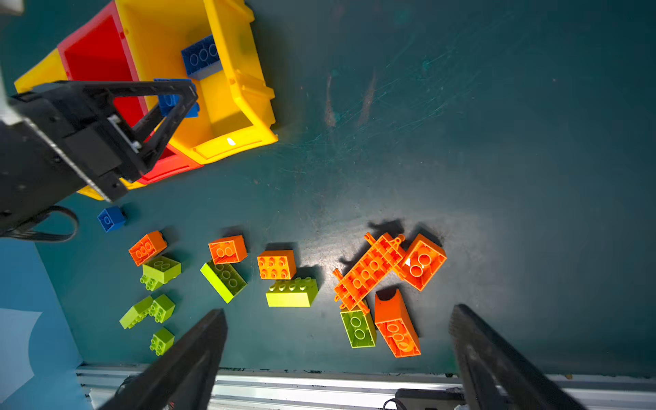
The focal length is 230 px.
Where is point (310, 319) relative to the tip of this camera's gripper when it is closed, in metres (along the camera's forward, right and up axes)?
(0.245, -0.028, -0.129)

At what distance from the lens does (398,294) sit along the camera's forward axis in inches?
11.00

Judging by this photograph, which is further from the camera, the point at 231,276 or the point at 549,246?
the point at 231,276

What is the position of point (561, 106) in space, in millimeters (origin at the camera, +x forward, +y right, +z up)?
(210, 212, 71)

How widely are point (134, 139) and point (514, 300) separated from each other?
1.242 ft

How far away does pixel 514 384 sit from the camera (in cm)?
6.3

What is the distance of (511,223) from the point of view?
23.8 centimetres

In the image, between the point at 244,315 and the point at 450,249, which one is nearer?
the point at 450,249

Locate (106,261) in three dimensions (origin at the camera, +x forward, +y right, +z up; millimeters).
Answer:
(475, -462, -141)

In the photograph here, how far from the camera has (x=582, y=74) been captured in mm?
202

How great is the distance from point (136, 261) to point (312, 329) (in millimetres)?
332

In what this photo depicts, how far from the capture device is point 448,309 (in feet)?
0.898

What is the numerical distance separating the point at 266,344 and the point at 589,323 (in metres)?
0.408

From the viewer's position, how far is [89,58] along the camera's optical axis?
1.002 ft

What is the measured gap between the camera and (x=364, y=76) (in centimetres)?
25.8

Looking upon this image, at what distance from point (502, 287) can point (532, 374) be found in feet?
0.786

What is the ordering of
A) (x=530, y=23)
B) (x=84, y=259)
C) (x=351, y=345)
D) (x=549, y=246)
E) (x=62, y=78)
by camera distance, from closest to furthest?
(x=530, y=23) < (x=549, y=246) < (x=351, y=345) < (x=62, y=78) < (x=84, y=259)

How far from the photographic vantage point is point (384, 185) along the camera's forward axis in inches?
10.69

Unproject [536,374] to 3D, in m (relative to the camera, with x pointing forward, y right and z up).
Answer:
(0.061, 0.055, -0.046)

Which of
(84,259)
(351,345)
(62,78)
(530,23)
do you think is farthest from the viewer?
(84,259)

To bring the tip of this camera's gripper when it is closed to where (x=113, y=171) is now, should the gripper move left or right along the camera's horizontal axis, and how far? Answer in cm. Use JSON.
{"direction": "left", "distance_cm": 14.2}

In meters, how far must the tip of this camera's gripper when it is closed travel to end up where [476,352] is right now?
0.054

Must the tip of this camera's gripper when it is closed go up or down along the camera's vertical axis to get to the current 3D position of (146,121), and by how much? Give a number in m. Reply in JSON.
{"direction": "up", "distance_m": 0.101}

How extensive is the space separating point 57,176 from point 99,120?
0.043 m

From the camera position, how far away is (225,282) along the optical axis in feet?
1.144

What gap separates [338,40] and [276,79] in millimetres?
86
